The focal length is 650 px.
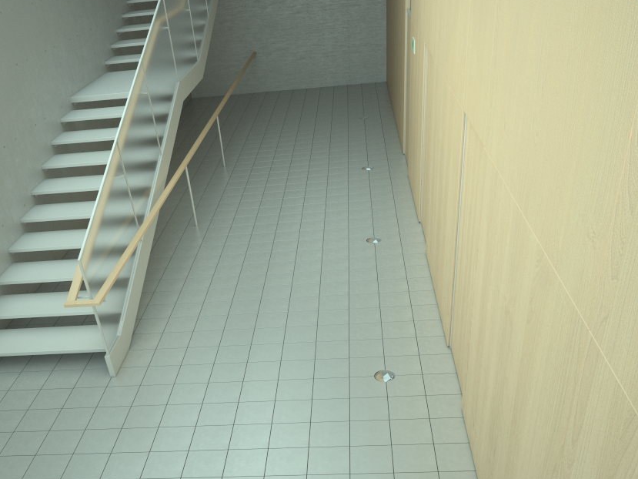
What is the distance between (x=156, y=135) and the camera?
8464mm

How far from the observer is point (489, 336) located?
4.15 meters

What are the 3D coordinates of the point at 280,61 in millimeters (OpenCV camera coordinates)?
(-926, -3962, 17197)

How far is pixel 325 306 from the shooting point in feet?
23.2

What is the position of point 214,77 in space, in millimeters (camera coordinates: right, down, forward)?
(-2521, -3693, 17355)

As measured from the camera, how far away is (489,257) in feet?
13.9

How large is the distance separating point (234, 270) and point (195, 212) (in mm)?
1740

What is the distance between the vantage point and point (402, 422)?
513 centimetres

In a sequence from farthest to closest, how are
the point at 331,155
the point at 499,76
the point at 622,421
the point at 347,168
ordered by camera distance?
the point at 331,155
the point at 347,168
the point at 499,76
the point at 622,421

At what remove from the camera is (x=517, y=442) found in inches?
131

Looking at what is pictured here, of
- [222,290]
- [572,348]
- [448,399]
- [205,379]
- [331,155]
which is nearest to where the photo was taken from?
[572,348]

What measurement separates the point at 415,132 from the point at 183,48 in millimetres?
3513

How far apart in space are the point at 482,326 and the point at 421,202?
462cm

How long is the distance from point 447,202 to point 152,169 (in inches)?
145

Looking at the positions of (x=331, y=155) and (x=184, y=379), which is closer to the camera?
(x=184, y=379)

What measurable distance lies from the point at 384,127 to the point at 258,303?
7.07 m

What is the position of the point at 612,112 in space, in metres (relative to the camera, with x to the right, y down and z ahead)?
(0.92, -0.37, 2.30)

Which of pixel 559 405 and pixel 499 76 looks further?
pixel 499 76

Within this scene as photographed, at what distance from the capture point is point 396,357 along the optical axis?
6.04m

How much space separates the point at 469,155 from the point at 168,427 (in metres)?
3.16

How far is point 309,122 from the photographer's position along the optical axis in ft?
47.2

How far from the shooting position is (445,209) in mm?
6361

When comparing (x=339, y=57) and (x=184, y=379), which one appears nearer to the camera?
(x=184, y=379)
